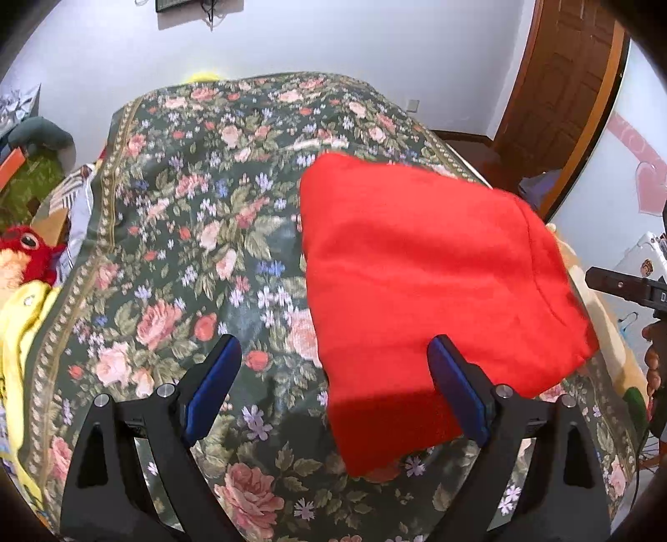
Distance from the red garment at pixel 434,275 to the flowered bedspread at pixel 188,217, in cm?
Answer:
30.5 cm
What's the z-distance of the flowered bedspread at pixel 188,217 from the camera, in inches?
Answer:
11.7 in
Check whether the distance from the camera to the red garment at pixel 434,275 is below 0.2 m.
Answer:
Yep
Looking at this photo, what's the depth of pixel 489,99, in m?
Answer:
1.393 m
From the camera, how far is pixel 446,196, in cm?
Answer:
17.5 cm
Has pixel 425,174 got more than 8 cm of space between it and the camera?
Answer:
Yep
